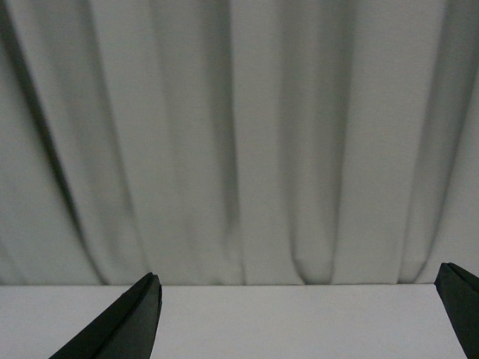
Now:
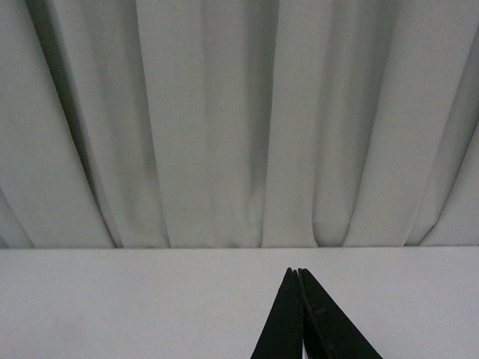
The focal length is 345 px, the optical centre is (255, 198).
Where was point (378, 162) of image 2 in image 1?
[352, 196]
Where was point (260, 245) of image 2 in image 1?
[244, 282]
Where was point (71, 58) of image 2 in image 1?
[45, 105]
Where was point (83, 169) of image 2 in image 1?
[67, 208]
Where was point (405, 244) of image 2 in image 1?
[397, 282]
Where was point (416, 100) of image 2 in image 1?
[381, 132]
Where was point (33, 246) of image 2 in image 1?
[26, 283]
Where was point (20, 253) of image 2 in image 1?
[14, 289]
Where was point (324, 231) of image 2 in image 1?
[308, 268]
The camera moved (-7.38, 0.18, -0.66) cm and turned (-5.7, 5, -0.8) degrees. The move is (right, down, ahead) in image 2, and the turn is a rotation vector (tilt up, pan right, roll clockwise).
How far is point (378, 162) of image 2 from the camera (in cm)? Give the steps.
Match in image 1: (352, 196)
Lens distortion: small
Without the rotation = (352, 196) rotated by (5.7, -5, 0.8) degrees = (321, 163)
Shift in x = 321 - 378 = -57 px
Pixels from centre = 321 - 255 = 66 px
Depth = (focal length * move right - pixels from centre * move ahead) / shift = (345 * (-7.38) - 66 * (-0.66)) / (-57) = (-2546.1 - (-43.56)) / (-57) = -2502.54 / (-57) = 43.9 cm
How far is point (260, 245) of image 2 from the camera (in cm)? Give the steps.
Match in image 1: (244, 282)
Lens distortion: small
Without the rotation = (244, 282) rotated by (5.7, -5, 0.8) degrees = (213, 246)
Shift in x = 213 - 260 = -47 px
Pixels from centre = 213 - 255 = -42 px
Depth = (focal length * move right - pixels from centre * move ahead) / shift = (345 * (-7.38) - (-42) * (-0.66)) / (-47) = (-2546.1 - 27.72) / (-47) = -2573.82 / (-47) = 54.8 cm
